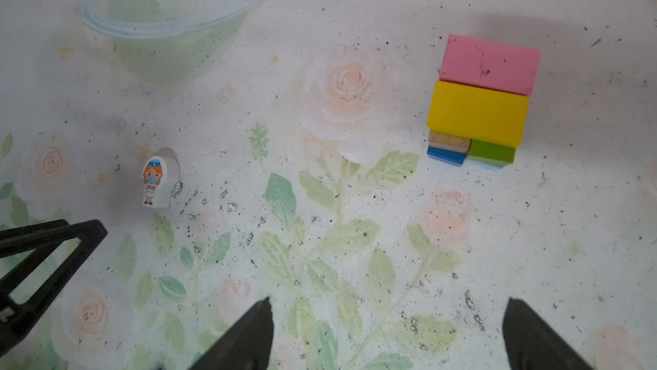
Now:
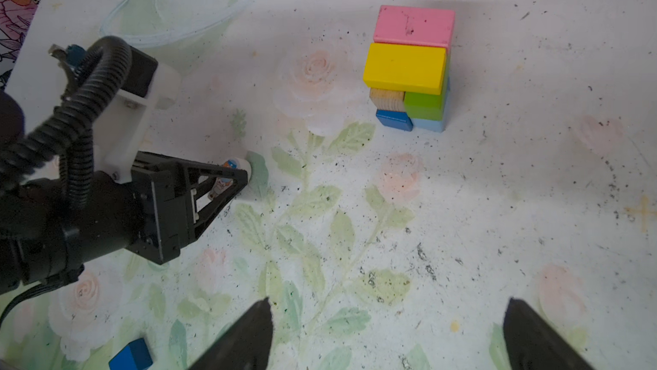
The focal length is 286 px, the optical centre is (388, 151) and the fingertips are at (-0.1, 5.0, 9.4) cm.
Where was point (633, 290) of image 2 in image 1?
out of view
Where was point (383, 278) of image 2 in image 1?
[426, 325]
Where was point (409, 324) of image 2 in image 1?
out of view
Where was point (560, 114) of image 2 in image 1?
[630, 161]
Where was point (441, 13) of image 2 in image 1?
[525, 53]
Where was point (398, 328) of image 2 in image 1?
out of view
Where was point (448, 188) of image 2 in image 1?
[501, 233]
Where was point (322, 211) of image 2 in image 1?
[358, 248]
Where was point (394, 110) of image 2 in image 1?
[451, 150]
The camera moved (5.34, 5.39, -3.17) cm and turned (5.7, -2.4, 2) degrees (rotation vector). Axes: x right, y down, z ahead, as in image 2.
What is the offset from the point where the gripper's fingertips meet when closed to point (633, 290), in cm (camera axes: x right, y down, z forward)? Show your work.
Match in image 1: out of view, so can't triangulate
Depth ≈ 21.8 cm
Right of the camera ≈ 18.7 cm
Down from the camera ≈ 9.8 cm
Offset = (right, down, depth) − fingertips = (18.7, 9.8, 21.8) − (-0.1, 5.0, 9.4) = (18.8, 4.8, 12.4) cm
Between the fingers? no
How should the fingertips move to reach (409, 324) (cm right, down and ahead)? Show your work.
Match in image 1: out of view, so can't triangulate
Depth ≈ 25.0 cm
Right of the camera ≈ 1.8 cm
Down from the camera ≈ 14.0 cm
Offset = (right, down, depth) − fingertips = (1.8, 14.0, 25.0) − (-0.1, 5.0, 9.4) = (1.9, 9.0, 15.6) cm
Between the fingers? no
